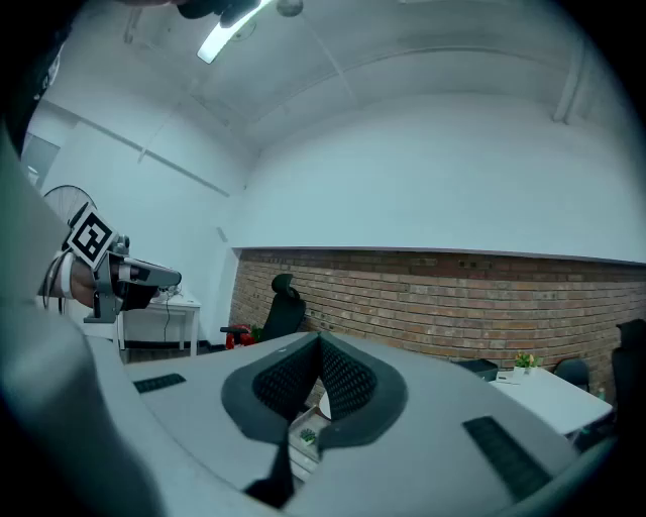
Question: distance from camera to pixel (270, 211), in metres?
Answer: About 1.61 m

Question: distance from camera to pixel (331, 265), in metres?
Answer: About 1.22 m

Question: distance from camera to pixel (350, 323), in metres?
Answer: About 1.02 m

